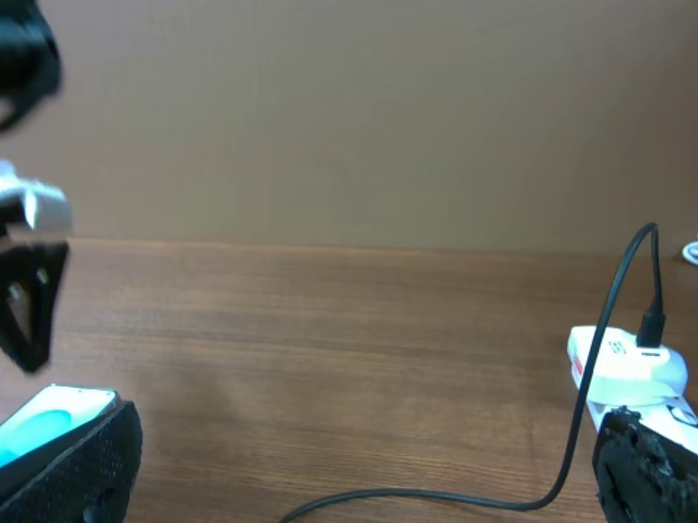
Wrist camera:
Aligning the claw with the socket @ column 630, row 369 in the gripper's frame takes 7.0 inches to the right and 5.1 inches down.
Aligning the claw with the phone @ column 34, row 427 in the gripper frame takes 9.7 inches to the left and 7.2 inches down.
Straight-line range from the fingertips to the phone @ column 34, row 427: 14.1 inches.
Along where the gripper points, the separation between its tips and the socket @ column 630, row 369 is 7.5 inches.
